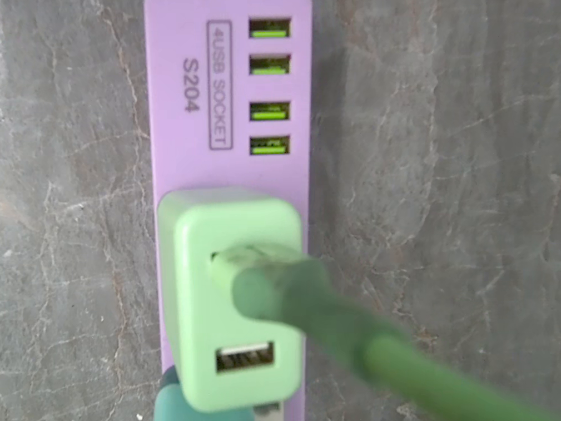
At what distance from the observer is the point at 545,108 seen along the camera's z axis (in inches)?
7.04

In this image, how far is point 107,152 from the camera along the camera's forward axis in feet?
0.430

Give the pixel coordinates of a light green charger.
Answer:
(235, 299)

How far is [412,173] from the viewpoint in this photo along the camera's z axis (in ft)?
0.545

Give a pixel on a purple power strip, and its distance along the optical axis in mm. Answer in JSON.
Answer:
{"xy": [199, 79], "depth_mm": 109}

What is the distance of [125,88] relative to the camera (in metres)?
0.131

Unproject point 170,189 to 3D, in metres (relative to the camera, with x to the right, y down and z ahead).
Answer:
(-0.034, -0.006, 0.110)

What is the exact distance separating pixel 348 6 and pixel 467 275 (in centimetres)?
11.4

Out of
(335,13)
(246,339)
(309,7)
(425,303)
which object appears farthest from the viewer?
(425,303)

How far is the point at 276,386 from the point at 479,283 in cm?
13.4

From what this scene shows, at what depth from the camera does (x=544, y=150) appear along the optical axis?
0.594ft

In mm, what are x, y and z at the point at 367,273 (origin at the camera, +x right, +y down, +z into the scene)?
(34, 25, 166)

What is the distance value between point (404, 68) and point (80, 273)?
0.478 ft

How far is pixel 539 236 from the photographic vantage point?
0.185 m

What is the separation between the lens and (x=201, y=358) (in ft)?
0.230

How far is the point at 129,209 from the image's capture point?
0.444 ft

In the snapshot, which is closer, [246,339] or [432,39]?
[246,339]

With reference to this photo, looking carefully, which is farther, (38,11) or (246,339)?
(38,11)

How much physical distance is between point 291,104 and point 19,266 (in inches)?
4.48
